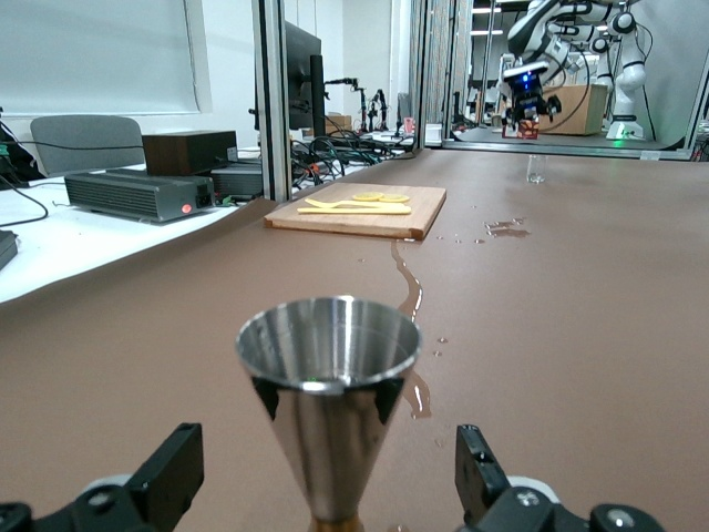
- distance camera the small steel cone-shaped jigger at (328, 388)
- 9.7 centimeters.
- In this picture, how far from the camera is point (125, 133)?
- 210.8 centimeters.
- Compared with point (469, 472), is point (505, 323) closer to the camera? (yes/no)
- No.
- Estimate the camera's range to point (164, 102).
- 281.4 centimeters.
